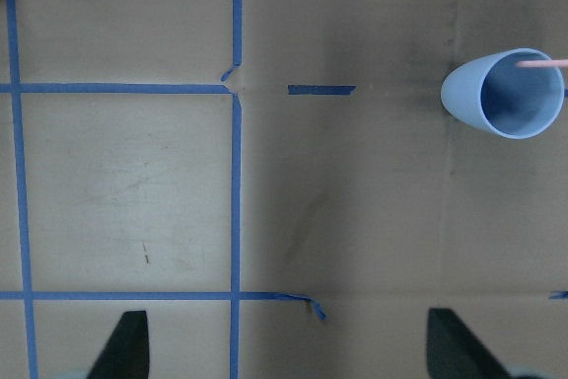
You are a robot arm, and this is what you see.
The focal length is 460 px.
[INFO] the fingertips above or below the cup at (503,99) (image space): Below.
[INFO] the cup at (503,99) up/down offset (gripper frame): Up: 7.7 cm.
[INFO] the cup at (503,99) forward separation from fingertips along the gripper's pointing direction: 32.4 cm.
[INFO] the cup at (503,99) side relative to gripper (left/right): Right.
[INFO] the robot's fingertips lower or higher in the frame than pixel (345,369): Higher.
